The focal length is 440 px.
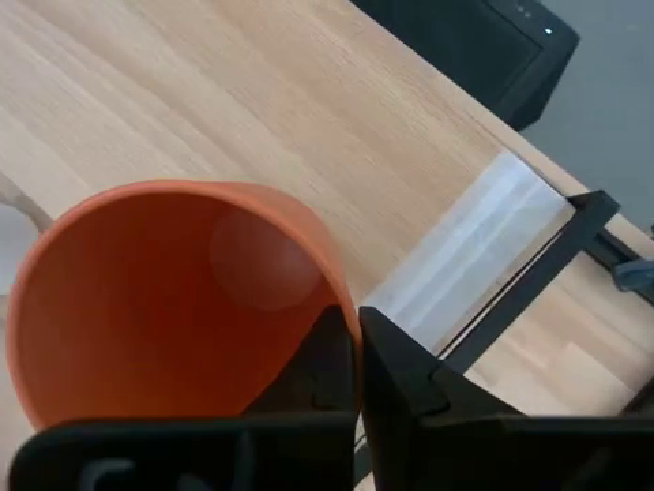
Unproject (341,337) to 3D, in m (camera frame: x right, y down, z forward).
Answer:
(0.003, 0.018, 0.086)

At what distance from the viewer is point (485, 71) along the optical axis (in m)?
0.688

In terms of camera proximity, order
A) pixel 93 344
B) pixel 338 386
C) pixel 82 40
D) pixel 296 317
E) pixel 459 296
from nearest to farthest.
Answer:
pixel 338 386 → pixel 93 344 → pixel 296 317 → pixel 459 296 → pixel 82 40

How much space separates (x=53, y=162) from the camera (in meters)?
0.259

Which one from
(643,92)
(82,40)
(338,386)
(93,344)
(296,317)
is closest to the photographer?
(338,386)

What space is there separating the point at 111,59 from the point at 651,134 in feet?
3.939

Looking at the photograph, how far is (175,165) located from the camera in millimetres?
252

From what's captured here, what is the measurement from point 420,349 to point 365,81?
0.630ft

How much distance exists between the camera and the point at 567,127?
105.7 cm

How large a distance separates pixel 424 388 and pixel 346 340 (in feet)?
0.069

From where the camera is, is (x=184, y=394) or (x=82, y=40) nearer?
(x=184, y=394)

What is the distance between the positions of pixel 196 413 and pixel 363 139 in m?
0.167

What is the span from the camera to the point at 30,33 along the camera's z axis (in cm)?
26.0

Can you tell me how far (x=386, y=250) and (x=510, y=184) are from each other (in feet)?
0.238

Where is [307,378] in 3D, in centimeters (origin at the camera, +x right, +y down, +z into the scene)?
(-0.3, 2.1, 6.9)

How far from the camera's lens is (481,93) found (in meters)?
0.688

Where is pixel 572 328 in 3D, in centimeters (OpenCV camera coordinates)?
(20.6, 6.9, 37.1)

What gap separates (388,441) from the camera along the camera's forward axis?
0.077m

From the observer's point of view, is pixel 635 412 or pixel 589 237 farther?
pixel 635 412

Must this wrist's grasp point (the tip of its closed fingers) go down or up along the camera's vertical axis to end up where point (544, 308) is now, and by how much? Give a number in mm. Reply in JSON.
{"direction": "down", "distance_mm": 34}

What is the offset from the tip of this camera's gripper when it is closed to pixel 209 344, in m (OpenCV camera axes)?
(-0.050, 0.016, 0.046)

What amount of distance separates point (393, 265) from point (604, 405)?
268mm

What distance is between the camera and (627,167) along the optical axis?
105.2cm

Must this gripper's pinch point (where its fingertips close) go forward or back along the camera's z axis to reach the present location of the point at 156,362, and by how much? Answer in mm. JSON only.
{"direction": "forward", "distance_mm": 24}

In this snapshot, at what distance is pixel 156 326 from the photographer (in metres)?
0.142

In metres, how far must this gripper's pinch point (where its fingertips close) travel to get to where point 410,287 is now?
0.135

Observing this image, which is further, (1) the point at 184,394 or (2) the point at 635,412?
(2) the point at 635,412
